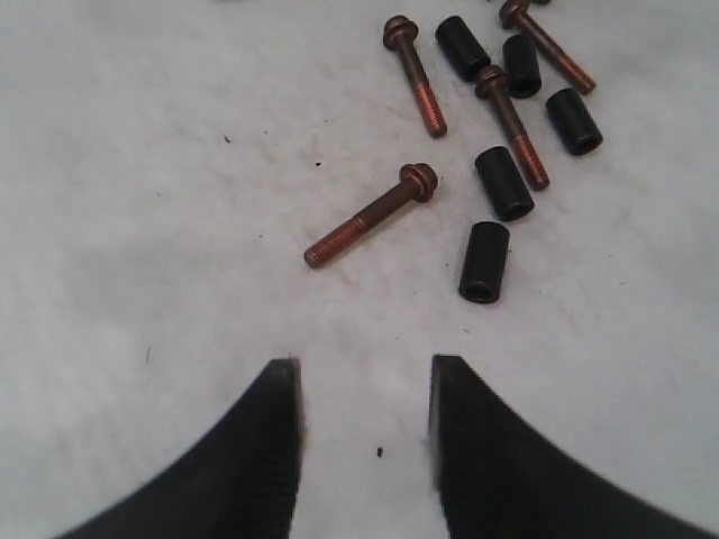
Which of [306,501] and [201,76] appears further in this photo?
[201,76]

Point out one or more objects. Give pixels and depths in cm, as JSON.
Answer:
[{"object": "sleeve", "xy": [484, 259], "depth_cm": 25.5}, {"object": "lone bolt", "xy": [371, 212], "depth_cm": 26.0}]

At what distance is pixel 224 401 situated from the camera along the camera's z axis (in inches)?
8.38

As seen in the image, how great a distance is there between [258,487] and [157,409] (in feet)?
0.473

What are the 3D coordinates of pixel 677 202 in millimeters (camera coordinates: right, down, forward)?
(179, -24, 317)

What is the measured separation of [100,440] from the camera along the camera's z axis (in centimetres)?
19.8

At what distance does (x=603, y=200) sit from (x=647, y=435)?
0.413 ft

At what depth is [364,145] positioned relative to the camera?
0.964 feet

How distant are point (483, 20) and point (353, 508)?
309 mm

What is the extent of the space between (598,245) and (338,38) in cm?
19.0

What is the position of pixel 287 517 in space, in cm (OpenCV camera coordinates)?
(-1.3, 4.9, 10.2)

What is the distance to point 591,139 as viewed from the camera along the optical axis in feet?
1.019

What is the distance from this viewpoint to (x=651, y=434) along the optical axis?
0.790ft

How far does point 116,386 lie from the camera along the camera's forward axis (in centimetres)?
20.8

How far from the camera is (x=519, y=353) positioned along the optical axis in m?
0.249

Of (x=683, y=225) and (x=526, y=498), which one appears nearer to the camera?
(x=526, y=498)

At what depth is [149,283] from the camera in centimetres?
23.1

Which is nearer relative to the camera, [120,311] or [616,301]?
[120,311]
